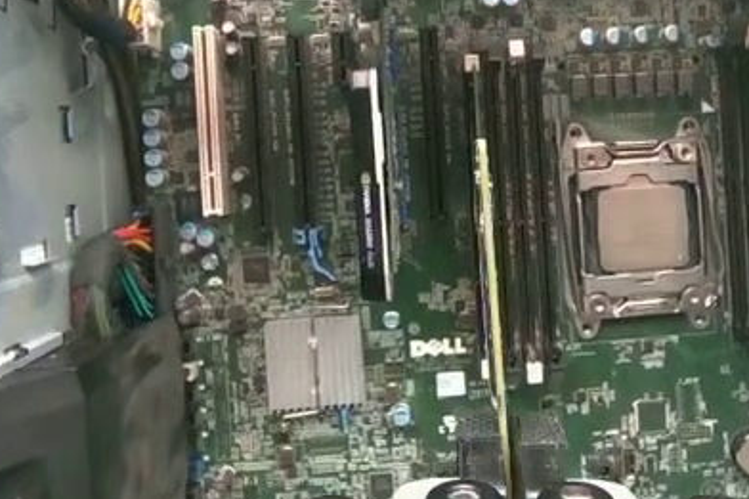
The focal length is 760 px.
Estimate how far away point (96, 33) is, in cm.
29.4
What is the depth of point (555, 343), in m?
0.362
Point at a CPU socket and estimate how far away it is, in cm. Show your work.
Pixel: (641, 230)
Endpoints: (634, 142), (645, 315)
Size in pixels = √((645 - 634)² + (315 - 142)²) = 173 px
Real size ≈ 8.3 cm
Distance from the camera = focal length × real size / size in pixels = 760 × 8.3 / 173 = 36.5 cm
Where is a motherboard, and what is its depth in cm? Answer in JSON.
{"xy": [595, 75], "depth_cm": 35.9}
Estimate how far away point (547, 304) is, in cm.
35.9
